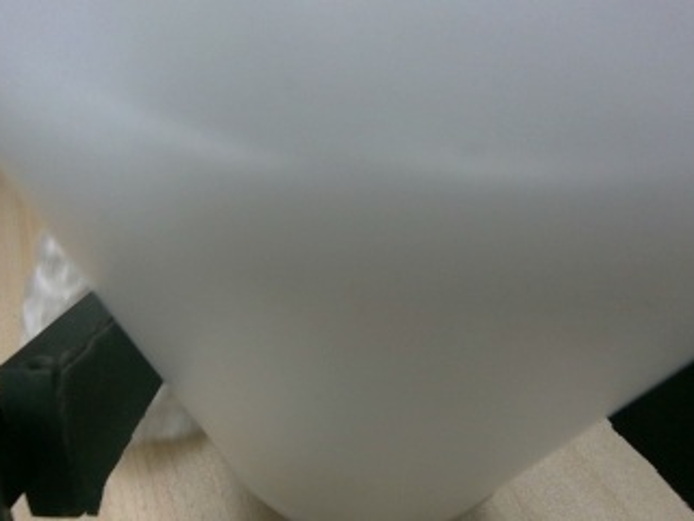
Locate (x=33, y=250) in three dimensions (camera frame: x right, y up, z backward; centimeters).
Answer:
(-11.3, 0.4, -16.4)

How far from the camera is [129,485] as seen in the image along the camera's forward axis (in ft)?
0.400

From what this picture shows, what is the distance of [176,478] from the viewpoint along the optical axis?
123 mm

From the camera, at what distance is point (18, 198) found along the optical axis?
17.8 cm

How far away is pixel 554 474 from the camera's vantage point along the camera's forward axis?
5.01 inches

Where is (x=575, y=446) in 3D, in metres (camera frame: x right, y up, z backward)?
(0.063, -0.051, -0.131)

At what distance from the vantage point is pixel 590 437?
0.436 ft

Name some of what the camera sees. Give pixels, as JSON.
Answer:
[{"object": "cylinder", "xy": [389, 218]}]

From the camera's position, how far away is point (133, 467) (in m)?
0.125

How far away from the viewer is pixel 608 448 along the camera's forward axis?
5.18 inches

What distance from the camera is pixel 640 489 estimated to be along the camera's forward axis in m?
0.126
